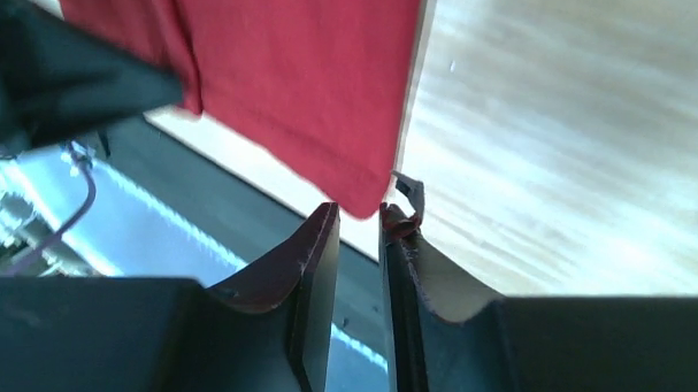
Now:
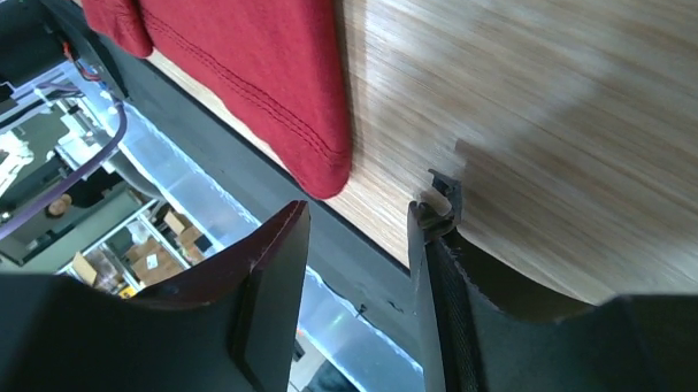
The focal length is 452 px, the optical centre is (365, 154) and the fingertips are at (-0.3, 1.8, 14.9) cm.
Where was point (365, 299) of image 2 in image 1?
[350, 311]
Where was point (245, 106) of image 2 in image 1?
[298, 155]
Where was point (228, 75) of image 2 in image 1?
[286, 132]
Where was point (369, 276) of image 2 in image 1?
[358, 287]
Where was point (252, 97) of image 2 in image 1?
[308, 147]
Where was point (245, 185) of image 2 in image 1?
[237, 226]
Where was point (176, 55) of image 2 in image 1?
[229, 118]
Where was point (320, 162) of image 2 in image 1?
[365, 191]
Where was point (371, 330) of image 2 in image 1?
[348, 345]
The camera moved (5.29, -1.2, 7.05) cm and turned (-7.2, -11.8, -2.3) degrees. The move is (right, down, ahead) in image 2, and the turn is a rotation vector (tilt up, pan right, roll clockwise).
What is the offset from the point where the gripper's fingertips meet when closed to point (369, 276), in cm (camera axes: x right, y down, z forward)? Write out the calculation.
Same point in image 1: (358, 287)
Lens distortion: small
Without the rotation = (358, 287) rotated by (7.2, 11.8, 2.3) degrees = (447, 230)
Parallax in x = 447 − 369 = 78 px
Pixels from centre = 447 − 365 = 82 px
Depth = (focal length × move right − pixels from centre × move ahead) ÷ parallax = (452 × 5.29 − 82 × 7.05) ÷ 78 = (2391.08 − 578.1) ÷ 78 = 1812.98 ÷ 78 = 23.2 cm
Right of the camera = (x − centre x) × depth ÷ focal length = (369 − 365) × 23.2 ÷ 452 = 0.2 cm
Down from the camera = (y − centre y) × depth ÷ focal length = (276 − 154) × 23.2 ÷ 452 = 6.3 cm
From the fingertips = (right, down, depth) − fingertips = (0.2, 6.3, 23.2) − (-0.3, 1.8, 14.9) = (0.5, 4.5, 8.3) cm
Between the fingers? no
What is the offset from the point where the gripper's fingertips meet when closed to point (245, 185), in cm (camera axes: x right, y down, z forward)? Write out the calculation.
Same point in image 1: (237, 226)
Lens distortion: small
Without the rotation = (237, 226) rotated by (7.2, 11.8, 2.3) degrees = (333, 164)
Parallax in x = 333 − 245 = 88 px
Pixels from centre = 333 − 365 = -32 px
Depth = (focal length × move right − pixels from centre × move ahead) ÷ parallax = (452 × 5.29 − (-32) × 7.05) ÷ 88 = (2391.08 − (-225.6)) ÷ 88 = 2616.68 ÷ 88 = 29.7 cm
Right of the camera = (x − centre x) × depth ÷ focal length = (245 − 365) × 29.7 ÷ 452 = -7.9 cm
Down from the camera = (y − centre y) × depth ÷ focal length = (185 − 154) × 29.7 ÷ 452 = 2.0 cm
From the fingertips = (right, down, depth) − fingertips = (-7.9, 2.0, 29.7) − (-0.3, 1.8, 14.9) = (-7.6, 0.2, 14.8) cm
Between the fingers? no
